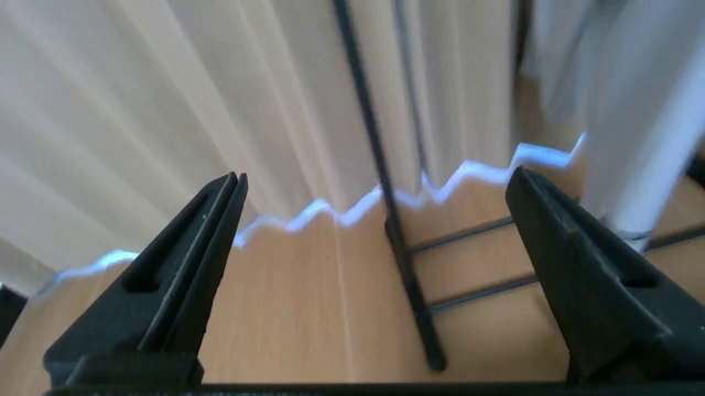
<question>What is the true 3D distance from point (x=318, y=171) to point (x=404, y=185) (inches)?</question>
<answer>Approx. 9.2 inches.</answer>
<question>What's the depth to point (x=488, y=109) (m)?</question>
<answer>Approx. 0.825 metres.</answer>
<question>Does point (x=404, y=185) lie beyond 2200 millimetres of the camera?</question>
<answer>No.</answer>
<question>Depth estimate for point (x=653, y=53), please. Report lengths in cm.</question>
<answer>Approx. 36.9 centimetres.</answer>
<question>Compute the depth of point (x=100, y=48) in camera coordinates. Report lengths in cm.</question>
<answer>Approx. 64.7 centimetres.</answer>
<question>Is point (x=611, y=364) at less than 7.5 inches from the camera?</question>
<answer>Yes.</answer>
